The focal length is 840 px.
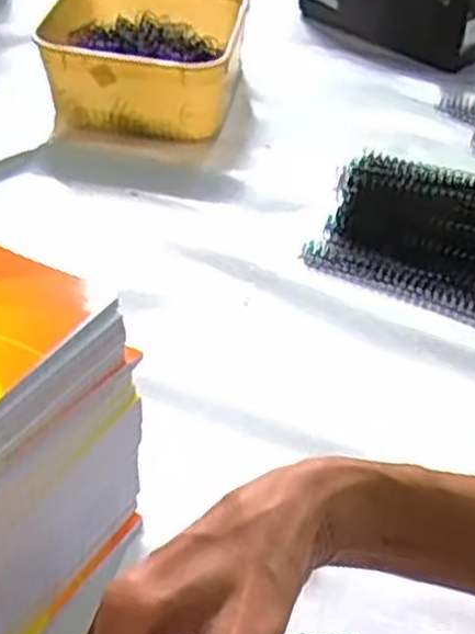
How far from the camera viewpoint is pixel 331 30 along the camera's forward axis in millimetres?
955

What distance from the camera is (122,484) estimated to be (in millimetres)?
410

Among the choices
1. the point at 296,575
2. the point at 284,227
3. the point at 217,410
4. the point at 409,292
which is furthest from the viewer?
the point at 284,227

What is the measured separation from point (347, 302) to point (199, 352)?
0.114 metres

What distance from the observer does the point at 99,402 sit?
359 millimetres

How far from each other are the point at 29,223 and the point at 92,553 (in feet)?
1.023

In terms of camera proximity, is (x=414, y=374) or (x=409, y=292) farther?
(x=409, y=292)

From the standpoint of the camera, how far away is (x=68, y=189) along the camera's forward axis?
27.13 inches

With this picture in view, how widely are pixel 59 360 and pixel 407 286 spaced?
13.04 inches

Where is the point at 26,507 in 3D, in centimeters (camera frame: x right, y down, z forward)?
(-8.4, 7.7, 34.0)

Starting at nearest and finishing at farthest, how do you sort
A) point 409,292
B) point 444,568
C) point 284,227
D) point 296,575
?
point 296,575 < point 444,568 < point 409,292 < point 284,227

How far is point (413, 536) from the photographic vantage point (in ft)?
1.064

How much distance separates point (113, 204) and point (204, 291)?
13.2 centimetres

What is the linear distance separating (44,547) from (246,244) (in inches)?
12.76

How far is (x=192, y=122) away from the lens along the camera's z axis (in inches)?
29.42

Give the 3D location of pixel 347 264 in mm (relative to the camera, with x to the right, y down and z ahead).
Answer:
(80, -36, 618)

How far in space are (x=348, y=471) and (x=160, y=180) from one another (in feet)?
1.426

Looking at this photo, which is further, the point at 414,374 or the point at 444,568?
the point at 414,374

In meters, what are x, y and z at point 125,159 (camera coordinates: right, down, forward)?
(-0.087, -0.122, 0.720)

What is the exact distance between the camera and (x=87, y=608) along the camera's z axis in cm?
40.3

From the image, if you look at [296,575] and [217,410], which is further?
[217,410]

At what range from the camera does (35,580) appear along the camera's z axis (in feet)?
1.186

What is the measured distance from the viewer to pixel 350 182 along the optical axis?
645 mm
